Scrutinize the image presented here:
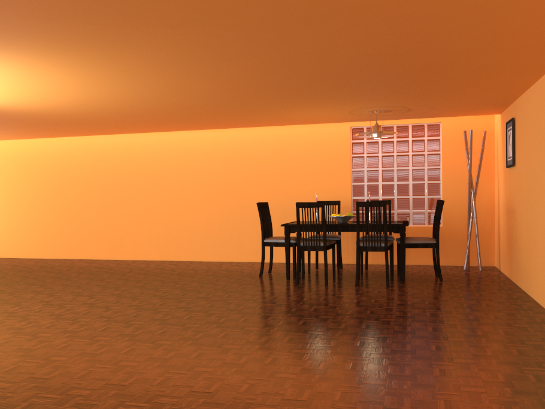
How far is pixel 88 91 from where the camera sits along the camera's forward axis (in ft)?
13.8

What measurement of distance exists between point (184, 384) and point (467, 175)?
4.87 metres

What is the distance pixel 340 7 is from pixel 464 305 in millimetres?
2613

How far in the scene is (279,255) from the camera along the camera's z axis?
690cm

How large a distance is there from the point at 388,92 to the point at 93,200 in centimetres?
479

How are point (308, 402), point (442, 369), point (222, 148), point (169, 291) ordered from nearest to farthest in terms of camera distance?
point (308, 402)
point (442, 369)
point (169, 291)
point (222, 148)

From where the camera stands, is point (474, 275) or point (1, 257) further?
point (1, 257)

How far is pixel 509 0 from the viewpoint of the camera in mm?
2387

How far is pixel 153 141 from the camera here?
24.0 ft

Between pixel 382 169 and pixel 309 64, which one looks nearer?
pixel 309 64

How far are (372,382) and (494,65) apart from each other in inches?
92.1

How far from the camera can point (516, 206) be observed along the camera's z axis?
4966 millimetres

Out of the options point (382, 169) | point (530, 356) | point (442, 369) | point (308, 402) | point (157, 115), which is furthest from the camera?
point (382, 169)

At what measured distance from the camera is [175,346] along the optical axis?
3.06 m

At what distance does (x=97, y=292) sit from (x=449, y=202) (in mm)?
4094

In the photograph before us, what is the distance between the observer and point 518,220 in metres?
4.86

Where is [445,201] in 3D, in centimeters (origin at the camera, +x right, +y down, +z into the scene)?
(207, -4, 637)

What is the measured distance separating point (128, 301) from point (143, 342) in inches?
52.8

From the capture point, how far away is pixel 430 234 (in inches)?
253

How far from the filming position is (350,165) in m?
6.65

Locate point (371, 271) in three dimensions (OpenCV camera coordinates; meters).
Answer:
(1.11, 0.75, 5.98)

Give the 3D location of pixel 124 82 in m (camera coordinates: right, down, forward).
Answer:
(-1.09, -0.90, 3.92)
